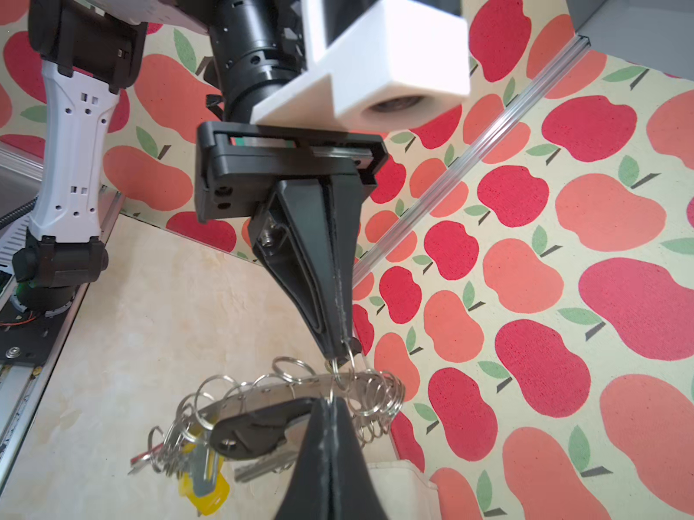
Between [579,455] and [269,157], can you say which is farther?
[579,455]

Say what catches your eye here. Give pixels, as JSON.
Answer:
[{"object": "keys", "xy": [255, 432]}]

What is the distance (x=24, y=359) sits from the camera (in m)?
0.365

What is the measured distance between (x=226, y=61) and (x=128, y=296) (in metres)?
0.522

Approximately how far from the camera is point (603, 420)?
562mm

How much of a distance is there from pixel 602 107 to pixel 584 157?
0.389 feet

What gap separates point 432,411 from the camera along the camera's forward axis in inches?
30.28

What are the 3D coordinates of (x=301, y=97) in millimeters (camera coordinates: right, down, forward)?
(-17, -58, 107)

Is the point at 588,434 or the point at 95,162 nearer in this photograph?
the point at 95,162

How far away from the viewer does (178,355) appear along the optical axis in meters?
0.519

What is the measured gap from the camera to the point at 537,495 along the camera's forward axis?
0.593 metres

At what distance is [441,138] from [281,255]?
0.797 m

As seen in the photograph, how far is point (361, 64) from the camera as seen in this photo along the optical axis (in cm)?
7.6

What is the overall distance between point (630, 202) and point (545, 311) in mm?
262

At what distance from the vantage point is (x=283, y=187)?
127 mm

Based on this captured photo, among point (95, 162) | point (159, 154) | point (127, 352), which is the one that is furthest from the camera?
point (159, 154)

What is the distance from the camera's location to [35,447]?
33.4 cm

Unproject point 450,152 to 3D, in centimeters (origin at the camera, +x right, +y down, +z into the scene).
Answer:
(30.1, -29.8, 87.2)
